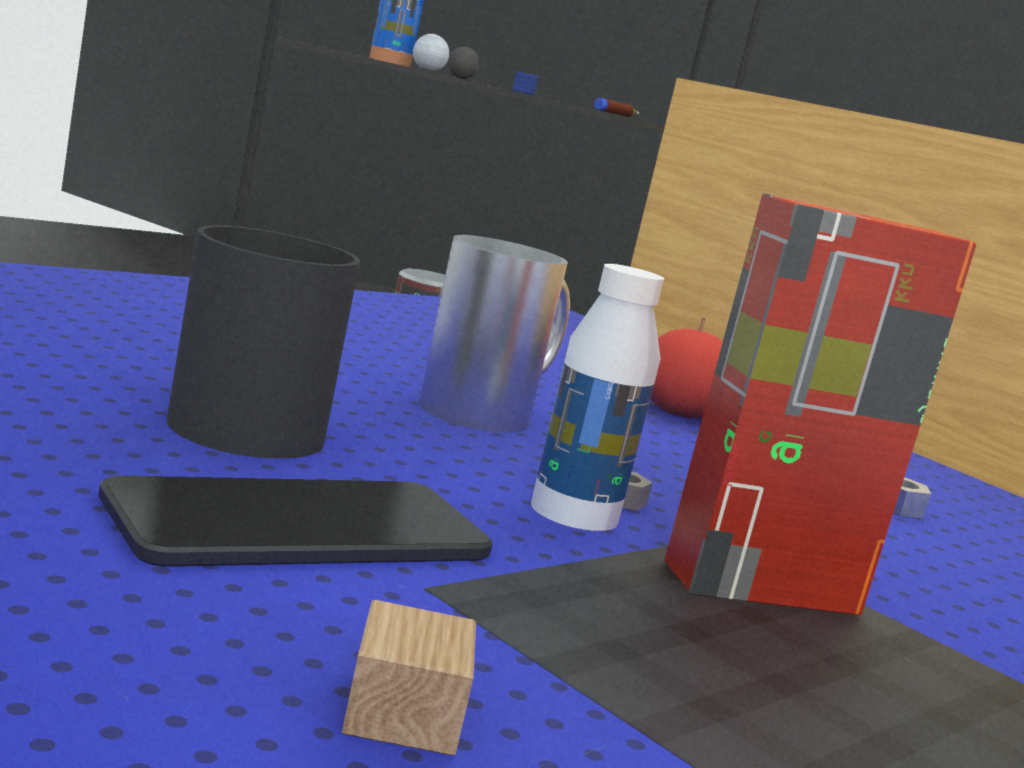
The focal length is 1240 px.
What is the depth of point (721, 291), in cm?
123.6
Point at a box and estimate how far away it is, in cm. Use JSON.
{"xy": [815, 406], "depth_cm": 55.0}
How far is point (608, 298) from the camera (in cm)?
60.6
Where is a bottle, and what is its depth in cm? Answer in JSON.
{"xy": [601, 404], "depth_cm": 60.4}
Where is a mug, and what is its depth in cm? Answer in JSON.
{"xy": [261, 342], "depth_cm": 59.9}
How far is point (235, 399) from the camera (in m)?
0.60
